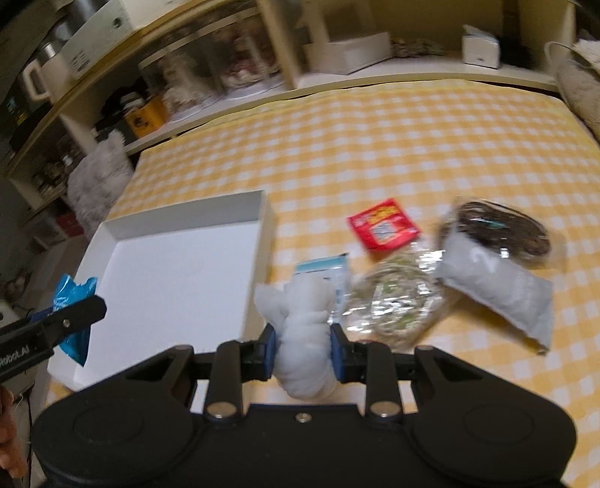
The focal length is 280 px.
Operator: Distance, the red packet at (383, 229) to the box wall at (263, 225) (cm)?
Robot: 13.4
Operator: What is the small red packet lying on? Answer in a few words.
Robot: On the yellow checked cloth.
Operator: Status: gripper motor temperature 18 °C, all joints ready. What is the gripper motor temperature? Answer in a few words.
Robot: 18 °C
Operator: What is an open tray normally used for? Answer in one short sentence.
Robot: It is used for holding or carrying things.
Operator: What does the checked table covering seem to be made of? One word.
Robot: Fabric
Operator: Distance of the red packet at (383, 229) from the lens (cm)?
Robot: 30.4
